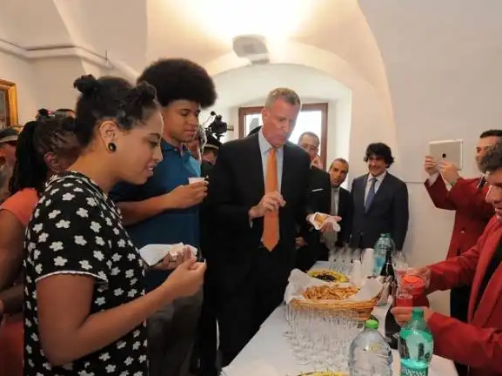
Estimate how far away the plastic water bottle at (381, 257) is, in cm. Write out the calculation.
Opposite edges: (383, 232), (378, 275)
Physical span ~ 27.0 cm
Apparent span = sqrt((383 - 378)**2 + (275 - 232)**2) = 43 px
Focal length ~ 420 px
Distance = focal length * physical span / apparent span = 420 * 27.0 / 43 = 263.7 cm
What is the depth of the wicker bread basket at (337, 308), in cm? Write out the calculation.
Opposite edges: (287, 305), (376, 304)
Physical span ~ 38.5 cm
Apparent span = sqrt((376 - 287)**2 + (305 - 304)**2) = 89 px
Distance = focal length * physical span / apparent span = 420 * 38.5 / 89 = 181.7 cm
